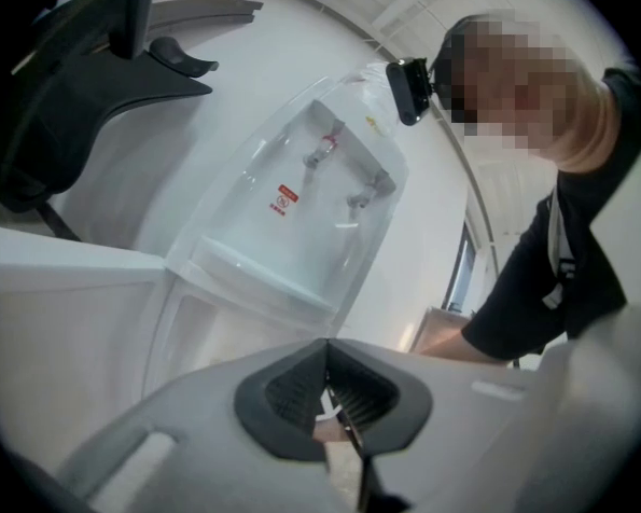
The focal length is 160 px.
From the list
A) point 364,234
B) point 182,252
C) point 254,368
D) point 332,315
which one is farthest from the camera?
point 364,234

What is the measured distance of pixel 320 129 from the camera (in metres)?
0.244

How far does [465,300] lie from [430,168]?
266.2cm

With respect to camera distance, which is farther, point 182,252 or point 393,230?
point 393,230

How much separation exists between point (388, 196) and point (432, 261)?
46.83 inches

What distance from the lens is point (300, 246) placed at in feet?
0.858

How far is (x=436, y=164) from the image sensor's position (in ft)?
4.117

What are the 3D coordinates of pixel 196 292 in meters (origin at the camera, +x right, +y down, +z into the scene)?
(-0.179, 0.052, 0.198)

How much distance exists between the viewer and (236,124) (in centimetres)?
54.3

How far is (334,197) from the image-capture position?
0.941 ft

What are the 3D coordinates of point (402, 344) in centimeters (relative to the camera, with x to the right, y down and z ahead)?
(62.6, 66.9, 106.9)

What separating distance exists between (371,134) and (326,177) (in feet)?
0.455

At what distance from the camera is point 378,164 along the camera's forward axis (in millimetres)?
294

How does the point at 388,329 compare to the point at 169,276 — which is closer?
the point at 169,276

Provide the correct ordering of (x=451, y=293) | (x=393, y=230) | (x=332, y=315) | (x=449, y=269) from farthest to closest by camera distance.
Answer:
(x=451, y=293)
(x=449, y=269)
(x=393, y=230)
(x=332, y=315)

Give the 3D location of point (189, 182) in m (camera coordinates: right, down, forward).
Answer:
(-0.502, -0.286, 0.491)

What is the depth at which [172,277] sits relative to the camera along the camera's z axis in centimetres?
17.8

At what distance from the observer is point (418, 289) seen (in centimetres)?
111.0

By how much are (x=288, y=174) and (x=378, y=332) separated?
1012 millimetres

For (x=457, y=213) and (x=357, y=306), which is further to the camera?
(x=457, y=213)

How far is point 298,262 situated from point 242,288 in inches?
3.89

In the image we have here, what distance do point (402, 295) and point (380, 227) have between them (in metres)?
0.877

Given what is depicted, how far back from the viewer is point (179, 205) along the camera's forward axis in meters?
0.481
